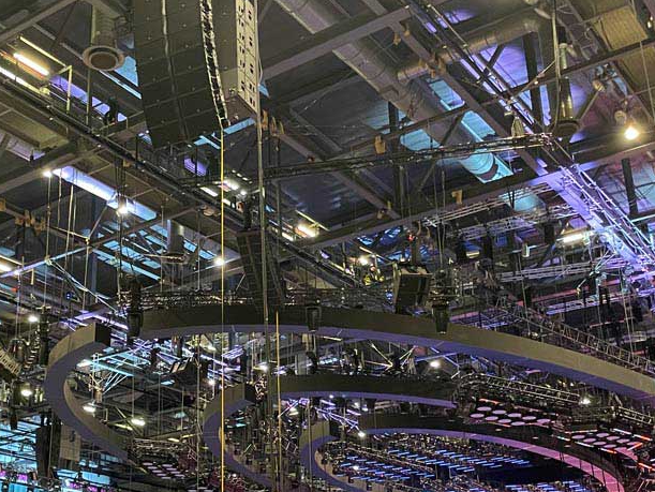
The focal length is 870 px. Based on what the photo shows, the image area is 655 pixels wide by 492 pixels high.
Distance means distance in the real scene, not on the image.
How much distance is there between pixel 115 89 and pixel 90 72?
1.18 ft

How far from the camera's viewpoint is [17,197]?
39.9ft

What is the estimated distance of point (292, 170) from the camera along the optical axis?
9590 millimetres

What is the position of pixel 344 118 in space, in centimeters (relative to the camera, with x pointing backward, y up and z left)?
(-1137, 162, -20)

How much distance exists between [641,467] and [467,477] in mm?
4185

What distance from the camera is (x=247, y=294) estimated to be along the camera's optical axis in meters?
11.3

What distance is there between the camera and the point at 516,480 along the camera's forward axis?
23070mm

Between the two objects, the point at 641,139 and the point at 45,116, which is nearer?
the point at 45,116

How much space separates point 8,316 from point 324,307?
25.6 ft

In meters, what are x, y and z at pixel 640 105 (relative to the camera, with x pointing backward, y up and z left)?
(-10.92, 1.63, -3.65)

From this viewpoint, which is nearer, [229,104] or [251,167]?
[229,104]

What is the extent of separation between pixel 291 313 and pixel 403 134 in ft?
8.27

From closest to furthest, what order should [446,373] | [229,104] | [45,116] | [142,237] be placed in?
1. [229,104]
2. [45,116]
3. [142,237]
4. [446,373]

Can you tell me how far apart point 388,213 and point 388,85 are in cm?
243

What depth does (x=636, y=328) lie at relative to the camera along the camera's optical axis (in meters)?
17.3

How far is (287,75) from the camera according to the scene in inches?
407

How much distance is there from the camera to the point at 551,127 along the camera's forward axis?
9399 mm

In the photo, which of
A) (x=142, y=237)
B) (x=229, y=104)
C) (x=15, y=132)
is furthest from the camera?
(x=142, y=237)

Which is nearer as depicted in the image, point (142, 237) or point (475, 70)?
point (475, 70)

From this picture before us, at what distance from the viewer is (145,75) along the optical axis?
4.46 metres

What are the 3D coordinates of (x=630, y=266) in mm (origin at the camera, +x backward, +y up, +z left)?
(-12963, -318, -4266)

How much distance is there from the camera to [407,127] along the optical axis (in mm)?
10377

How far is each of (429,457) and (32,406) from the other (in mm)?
8555
